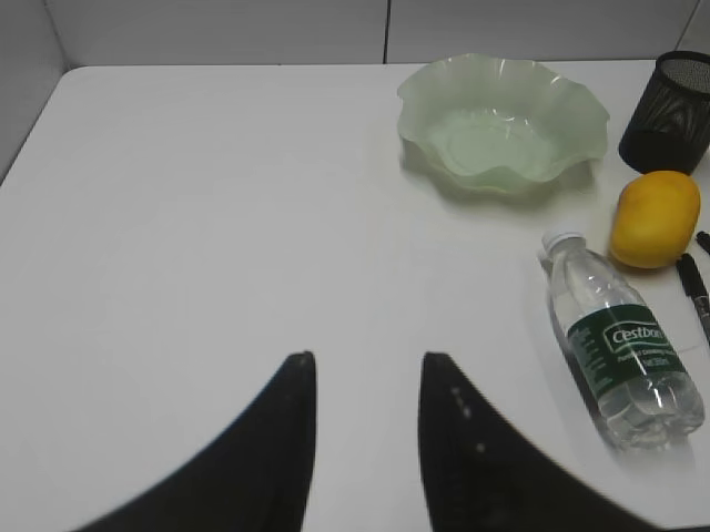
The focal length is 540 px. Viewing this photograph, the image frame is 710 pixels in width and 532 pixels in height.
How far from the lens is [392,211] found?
519 mm

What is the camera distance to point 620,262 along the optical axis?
484 millimetres

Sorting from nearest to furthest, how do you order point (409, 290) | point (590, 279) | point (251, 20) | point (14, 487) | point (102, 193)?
1. point (14, 487)
2. point (590, 279)
3. point (409, 290)
4. point (102, 193)
5. point (251, 20)

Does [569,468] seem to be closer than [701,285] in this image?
Yes

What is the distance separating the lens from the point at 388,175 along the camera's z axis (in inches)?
21.84

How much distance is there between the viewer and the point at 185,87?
0.654 m

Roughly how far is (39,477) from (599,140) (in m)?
0.528

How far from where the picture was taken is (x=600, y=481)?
1.159ft

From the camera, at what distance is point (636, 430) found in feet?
1.137

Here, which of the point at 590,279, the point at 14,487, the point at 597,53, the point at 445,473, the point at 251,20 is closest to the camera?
the point at 445,473

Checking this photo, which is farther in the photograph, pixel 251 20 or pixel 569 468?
pixel 251 20

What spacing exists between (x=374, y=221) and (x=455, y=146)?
14.8 cm

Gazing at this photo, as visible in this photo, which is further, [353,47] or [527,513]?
[353,47]

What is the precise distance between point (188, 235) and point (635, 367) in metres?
0.365

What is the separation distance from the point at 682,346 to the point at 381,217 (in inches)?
10.47

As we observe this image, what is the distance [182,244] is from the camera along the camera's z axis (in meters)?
0.481

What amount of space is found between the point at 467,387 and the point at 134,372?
35.0cm

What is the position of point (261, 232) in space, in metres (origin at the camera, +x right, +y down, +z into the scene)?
(-0.085, -0.013, 0.495)

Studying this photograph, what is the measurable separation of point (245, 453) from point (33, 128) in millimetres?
626

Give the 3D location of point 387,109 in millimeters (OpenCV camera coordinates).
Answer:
(38, -160, 637)

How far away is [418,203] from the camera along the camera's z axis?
0.528 meters

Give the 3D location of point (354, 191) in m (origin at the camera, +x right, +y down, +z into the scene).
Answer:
(0.000, -0.054, 0.537)

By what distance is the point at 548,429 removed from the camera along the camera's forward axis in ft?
1.233
